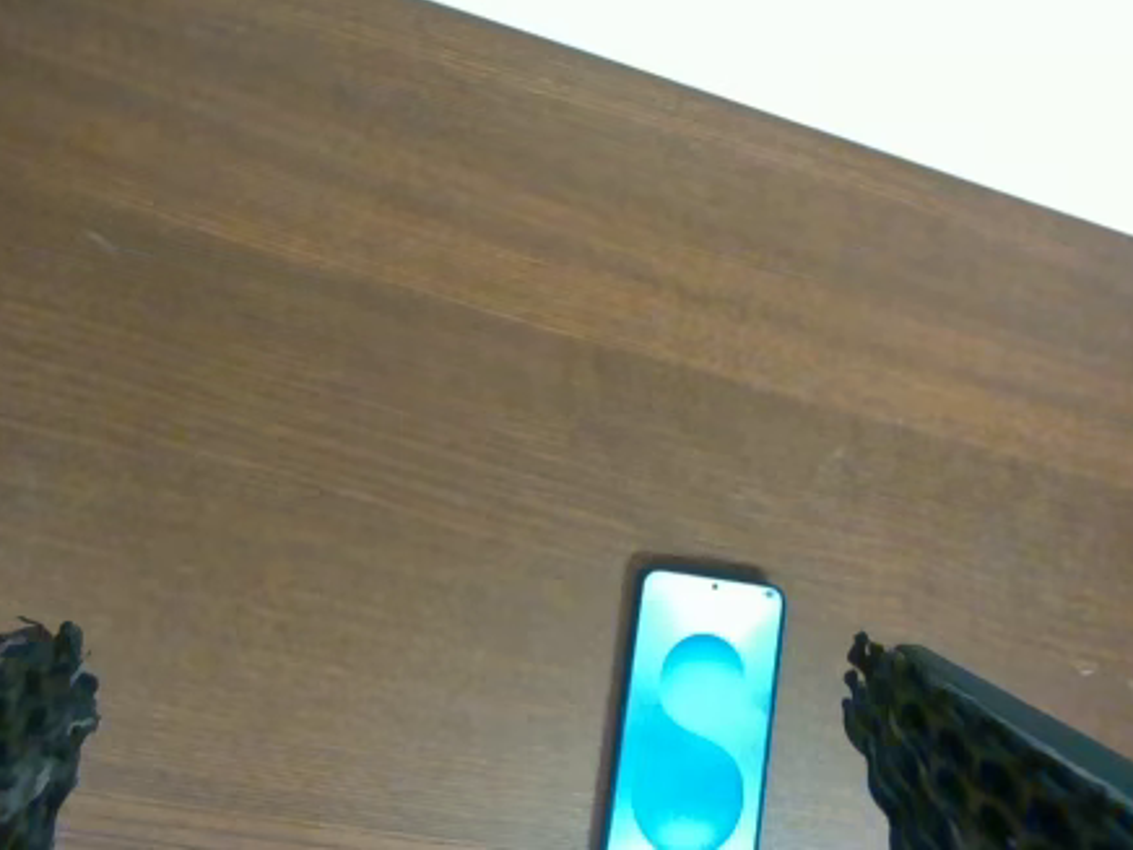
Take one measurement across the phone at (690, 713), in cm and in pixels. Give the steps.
Real span ≈ 7.8 cm
Opposite edges: (616, 706), (771, 722)
Span in the image = sqrt((771 - 616)^2 + (722 - 706)^2) = 156 px
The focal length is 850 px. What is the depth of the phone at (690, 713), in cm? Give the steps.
Depth = focal length * real span / span in the image = 850 * 7.8 / 156 = 42.5 cm
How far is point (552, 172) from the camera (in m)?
0.43
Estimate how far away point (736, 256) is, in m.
0.45
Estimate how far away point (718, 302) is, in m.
0.44
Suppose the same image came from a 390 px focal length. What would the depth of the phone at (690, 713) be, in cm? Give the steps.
Depth = focal length * real span / span in the image = 390 * 7.8 / 156 = 19.5 cm
